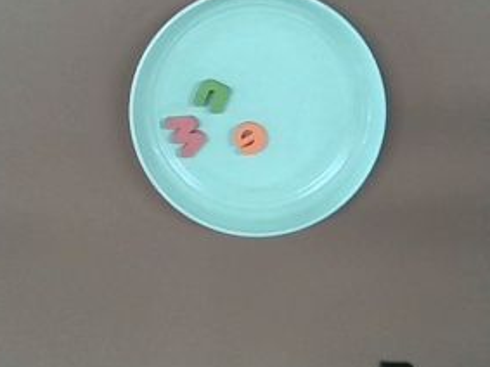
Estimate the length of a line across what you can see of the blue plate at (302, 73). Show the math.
Real size ≈ 19.8 cm
Edge pixels: (130, 111), (385, 111)
Size in the image = 385 − 130 = 255 px
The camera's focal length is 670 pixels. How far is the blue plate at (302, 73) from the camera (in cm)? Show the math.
Distance = focal length × real size / size in the image = 670 × 19.8 / 255 = 52.0 cm
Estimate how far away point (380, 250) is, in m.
0.566
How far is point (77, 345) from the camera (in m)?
0.601
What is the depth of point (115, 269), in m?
0.582
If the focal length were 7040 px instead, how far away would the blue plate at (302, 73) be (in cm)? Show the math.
Distance = focal length × real size / size in the image = 7040 × 19.8 / 255 = 546.6 cm
